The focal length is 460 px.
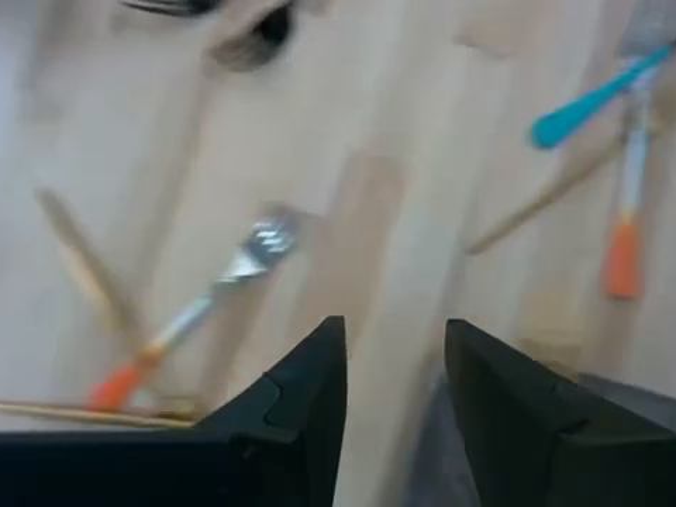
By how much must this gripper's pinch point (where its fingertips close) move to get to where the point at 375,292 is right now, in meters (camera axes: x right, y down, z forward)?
(0.009, 0.004, 0.181)

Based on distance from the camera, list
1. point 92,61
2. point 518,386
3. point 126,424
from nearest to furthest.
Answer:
point 518,386
point 126,424
point 92,61

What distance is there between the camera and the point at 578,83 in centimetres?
30.0

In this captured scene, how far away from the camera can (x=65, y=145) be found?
11.84 inches

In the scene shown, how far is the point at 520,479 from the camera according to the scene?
0.232 ft

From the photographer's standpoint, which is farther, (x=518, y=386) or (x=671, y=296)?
(x=671, y=296)

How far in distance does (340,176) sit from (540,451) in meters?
0.25

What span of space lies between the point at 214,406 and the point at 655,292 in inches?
11.53

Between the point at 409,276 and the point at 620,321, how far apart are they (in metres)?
0.14

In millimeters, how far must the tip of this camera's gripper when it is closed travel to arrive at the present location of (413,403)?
193

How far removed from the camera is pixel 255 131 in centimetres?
30.0

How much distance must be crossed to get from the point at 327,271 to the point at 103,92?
18.8 cm

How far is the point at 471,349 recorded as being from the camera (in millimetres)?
87

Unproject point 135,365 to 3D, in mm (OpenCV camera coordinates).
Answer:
(-126, 70, 288)

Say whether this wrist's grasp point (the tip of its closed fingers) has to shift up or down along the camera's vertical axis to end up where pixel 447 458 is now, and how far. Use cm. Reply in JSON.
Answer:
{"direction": "down", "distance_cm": 10.8}

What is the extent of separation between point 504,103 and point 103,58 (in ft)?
0.88

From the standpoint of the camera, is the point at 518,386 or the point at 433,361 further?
the point at 433,361

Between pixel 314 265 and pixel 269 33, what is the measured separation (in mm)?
158

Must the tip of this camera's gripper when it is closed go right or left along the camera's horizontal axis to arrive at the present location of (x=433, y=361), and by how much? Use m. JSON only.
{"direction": "right", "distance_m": 0.046}

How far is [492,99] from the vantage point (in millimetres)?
300

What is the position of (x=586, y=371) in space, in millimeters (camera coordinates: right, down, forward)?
(160, 76, 285)

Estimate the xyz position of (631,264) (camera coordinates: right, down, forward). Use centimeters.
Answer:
(19.2, 0.7, 28.9)

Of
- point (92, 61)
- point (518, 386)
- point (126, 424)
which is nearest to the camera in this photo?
point (518, 386)

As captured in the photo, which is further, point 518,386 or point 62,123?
point 62,123

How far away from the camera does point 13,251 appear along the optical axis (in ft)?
0.97

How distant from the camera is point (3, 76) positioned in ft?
1.00

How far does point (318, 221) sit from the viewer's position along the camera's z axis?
0.966 ft
